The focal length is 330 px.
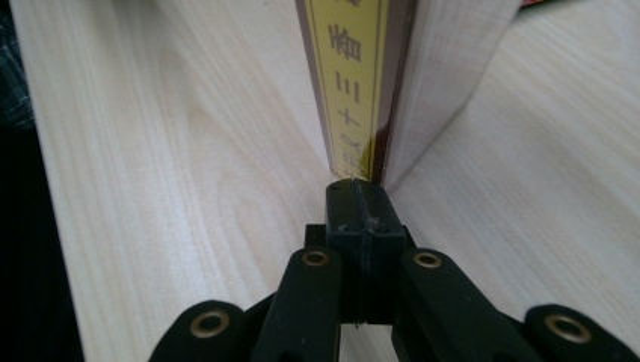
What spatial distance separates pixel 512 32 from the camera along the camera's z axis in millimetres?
143

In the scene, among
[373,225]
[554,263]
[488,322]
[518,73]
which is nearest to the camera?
[488,322]

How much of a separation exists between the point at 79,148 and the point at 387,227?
0.150m

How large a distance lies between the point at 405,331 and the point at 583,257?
0.079 meters

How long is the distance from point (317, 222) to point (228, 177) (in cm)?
4.3

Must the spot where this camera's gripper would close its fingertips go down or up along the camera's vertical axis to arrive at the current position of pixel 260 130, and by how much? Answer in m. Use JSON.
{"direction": "up", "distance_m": 0.031}

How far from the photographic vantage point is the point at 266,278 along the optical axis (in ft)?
0.391

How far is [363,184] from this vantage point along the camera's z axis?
92mm

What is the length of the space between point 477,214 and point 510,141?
33mm

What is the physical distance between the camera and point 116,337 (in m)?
0.119

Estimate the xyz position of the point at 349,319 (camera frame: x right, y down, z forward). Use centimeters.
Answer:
(0.7, 3.3, 7.8)

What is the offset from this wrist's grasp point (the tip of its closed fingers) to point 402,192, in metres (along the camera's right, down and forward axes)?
(0.023, -0.004, 0.011)

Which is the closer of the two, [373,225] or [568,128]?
[373,225]

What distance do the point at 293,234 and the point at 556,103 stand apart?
0.115 meters

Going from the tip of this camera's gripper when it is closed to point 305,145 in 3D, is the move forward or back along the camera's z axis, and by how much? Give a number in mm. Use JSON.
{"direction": "forward", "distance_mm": 24}

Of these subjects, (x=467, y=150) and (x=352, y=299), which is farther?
(x=467, y=150)

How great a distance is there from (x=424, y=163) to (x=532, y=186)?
0.038m

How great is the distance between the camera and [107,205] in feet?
0.455

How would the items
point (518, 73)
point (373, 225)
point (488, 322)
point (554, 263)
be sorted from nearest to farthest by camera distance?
point (488, 322)
point (373, 225)
point (554, 263)
point (518, 73)

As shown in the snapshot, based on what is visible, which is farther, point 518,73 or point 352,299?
point 518,73

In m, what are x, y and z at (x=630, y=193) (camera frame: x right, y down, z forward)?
(0.108, 0.004, 0.113)

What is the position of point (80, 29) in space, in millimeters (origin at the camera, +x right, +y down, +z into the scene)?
(-131, -84, 179)

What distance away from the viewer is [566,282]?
10.6 centimetres

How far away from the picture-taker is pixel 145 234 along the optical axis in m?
0.132

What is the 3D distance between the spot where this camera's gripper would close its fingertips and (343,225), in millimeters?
37

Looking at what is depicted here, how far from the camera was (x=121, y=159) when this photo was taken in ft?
0.479

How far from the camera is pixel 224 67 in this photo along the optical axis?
6.19 inches
